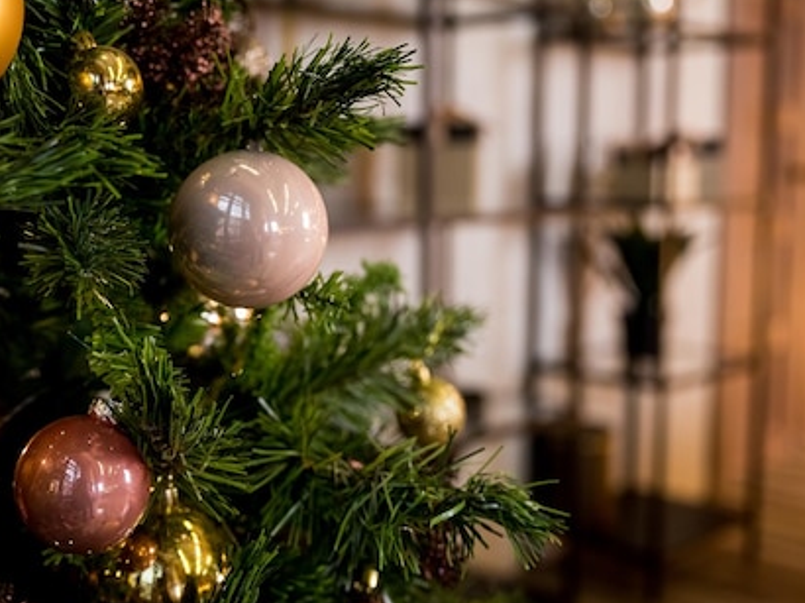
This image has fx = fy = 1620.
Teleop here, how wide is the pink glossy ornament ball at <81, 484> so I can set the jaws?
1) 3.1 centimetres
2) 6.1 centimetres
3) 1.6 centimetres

2) 6.1 centimetres

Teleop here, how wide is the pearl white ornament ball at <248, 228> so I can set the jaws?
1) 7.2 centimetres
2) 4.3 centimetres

1) 7.2 centimetres

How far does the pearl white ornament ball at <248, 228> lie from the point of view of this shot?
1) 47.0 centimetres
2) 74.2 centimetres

2) 74.2 centimetres

